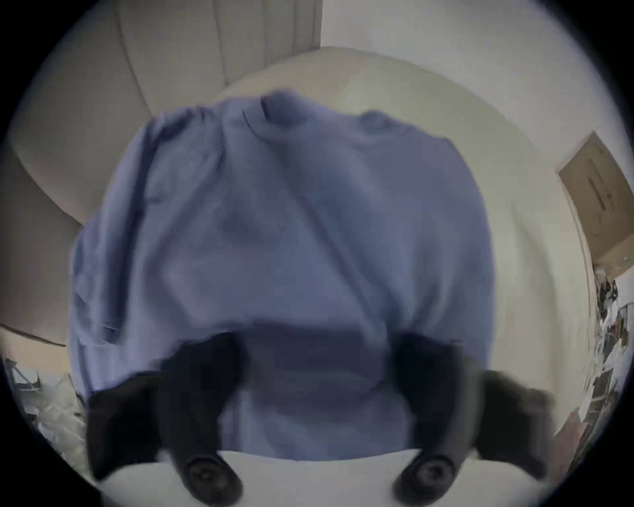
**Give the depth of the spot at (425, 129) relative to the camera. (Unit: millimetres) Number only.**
166

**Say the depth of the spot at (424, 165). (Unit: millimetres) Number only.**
173

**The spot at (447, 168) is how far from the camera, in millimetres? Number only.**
175

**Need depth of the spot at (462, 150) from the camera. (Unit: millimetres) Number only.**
160

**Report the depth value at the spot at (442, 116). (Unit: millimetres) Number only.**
192

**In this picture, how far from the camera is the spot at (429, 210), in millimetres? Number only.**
157

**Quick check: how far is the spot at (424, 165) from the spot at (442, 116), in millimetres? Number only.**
134

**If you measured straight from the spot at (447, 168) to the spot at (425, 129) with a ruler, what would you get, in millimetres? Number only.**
54

